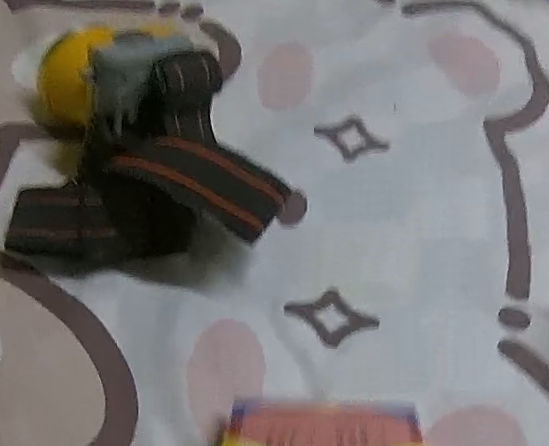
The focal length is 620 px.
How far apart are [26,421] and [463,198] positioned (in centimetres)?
21.9

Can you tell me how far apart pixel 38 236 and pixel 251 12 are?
192 mm

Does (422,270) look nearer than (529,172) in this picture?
Yes

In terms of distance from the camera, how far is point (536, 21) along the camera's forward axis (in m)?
0.374

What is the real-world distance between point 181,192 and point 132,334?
0.192ft

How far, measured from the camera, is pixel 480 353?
0.790ft

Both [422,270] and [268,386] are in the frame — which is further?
[422,270]

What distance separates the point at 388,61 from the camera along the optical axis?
34.0cm

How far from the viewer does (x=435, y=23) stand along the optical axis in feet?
1.176

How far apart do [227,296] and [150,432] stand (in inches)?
2.54

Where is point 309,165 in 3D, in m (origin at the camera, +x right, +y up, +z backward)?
(0.016, 0.027, -0.294)

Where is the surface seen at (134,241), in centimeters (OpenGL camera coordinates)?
(-5.3, -0.6, -23.4)

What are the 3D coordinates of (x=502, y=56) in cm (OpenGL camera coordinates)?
(13.5, 10.7, -35.3)

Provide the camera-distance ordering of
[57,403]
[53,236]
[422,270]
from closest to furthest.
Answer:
[57,403] < [53,236] < [422,270]

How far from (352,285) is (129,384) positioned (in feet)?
0.329

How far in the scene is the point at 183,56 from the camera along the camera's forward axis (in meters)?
0.238

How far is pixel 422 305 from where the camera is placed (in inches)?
10.00

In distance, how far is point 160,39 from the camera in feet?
0.806

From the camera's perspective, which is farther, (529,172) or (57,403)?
(529,172)

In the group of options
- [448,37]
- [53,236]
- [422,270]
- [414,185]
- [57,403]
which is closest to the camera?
[57,403]

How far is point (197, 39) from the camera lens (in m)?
0.336

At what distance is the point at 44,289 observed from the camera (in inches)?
9.21

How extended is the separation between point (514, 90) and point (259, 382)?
9.21 inches
